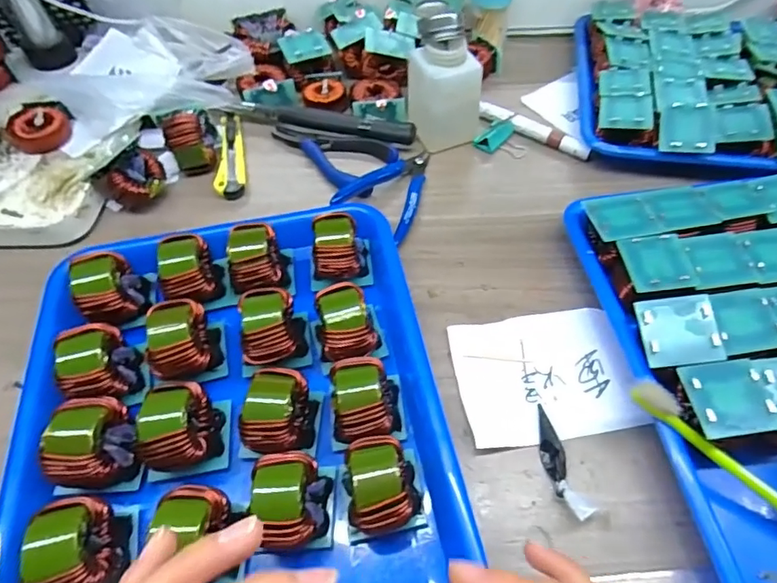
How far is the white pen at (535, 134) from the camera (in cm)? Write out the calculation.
Edges: (479, 106), (590, 154)
Actual size parallel to the image plane ≈ 11.9 cm
Apparent size = √((590 - 479)² + (154 - 106)²) = 121 px
Focal length ≈ 510 px
Depth = focal length · actual size / apparent size = 510 · 11.9 / 121 = 50.2 cm
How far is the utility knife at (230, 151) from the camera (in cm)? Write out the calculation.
Edges: (237, 114), (227, 200)
Actual size parallel to the image plane ≈ 8.0 cm
Apparent size = √((237 - 227)² + (200 - 114)²) = 87 px
Depth = focal length · actual size / apparent size = 510 · 8.0 / 87 = 46.9 cm
